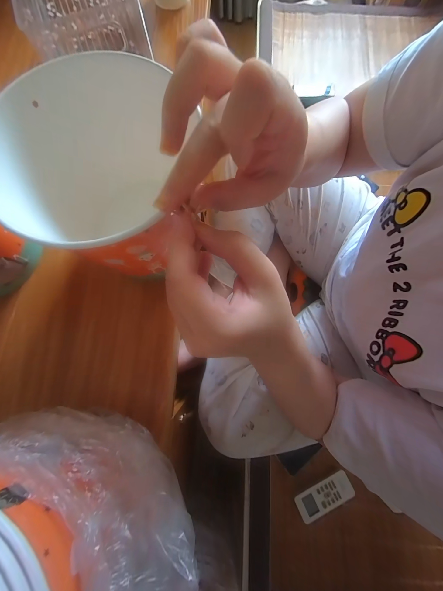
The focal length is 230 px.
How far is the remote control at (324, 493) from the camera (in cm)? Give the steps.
Edge pixels: (299, 512), (350, 481)
True size across the view: about 13.4 cm
Apparent size = sqrt((350 - 299)^2 + (512 - 481)^2) = 60 px
Depth = focal length * true size / apparent size = 230 * 13.4 / 60 = 51.4 cm
